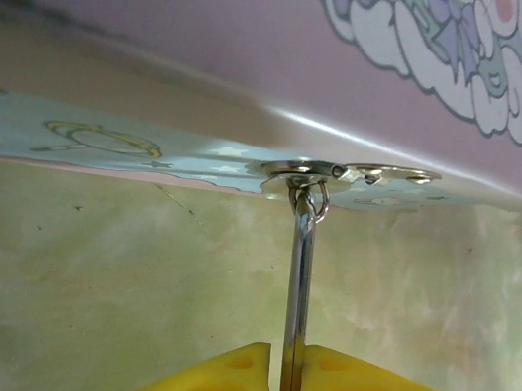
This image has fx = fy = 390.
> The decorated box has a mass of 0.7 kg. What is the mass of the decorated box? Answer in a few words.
0.7 kg
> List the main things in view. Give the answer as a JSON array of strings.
["box with cartoon pictures", "hasp", "rod", "gripper fingers", "marbled surface"]
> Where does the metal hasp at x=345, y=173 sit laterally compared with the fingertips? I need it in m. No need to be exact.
right 0.01 m
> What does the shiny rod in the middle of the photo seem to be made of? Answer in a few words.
Shiny metal
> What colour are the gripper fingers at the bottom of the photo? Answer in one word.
Yellow
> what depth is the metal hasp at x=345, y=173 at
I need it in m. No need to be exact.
0.07 m
